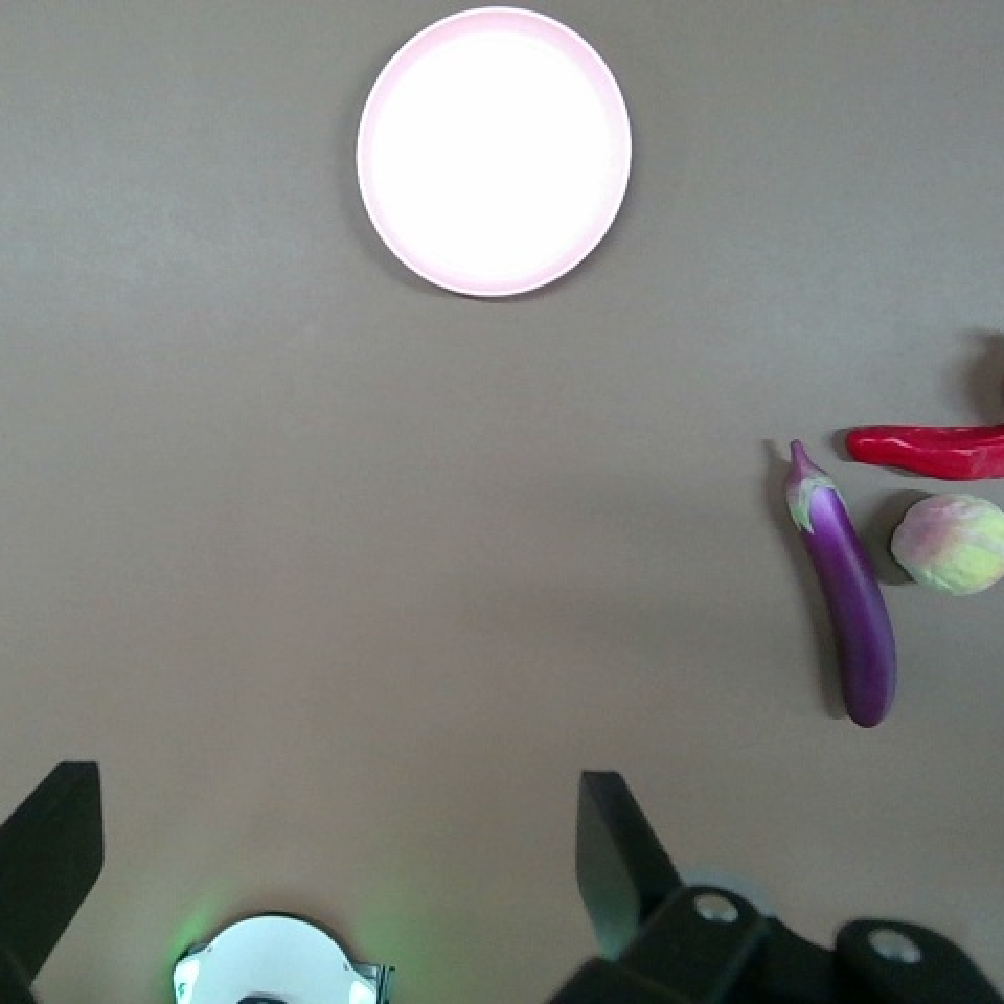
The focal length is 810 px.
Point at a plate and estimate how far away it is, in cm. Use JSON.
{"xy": [494, 137], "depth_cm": 60.5}
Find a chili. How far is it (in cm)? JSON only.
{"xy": [940, 450], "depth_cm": 60.8}
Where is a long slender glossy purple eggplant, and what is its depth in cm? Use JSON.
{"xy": [866, 643], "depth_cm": 64.4}
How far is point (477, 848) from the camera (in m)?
0.727
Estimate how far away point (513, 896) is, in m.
0.735
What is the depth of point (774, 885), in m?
0.726
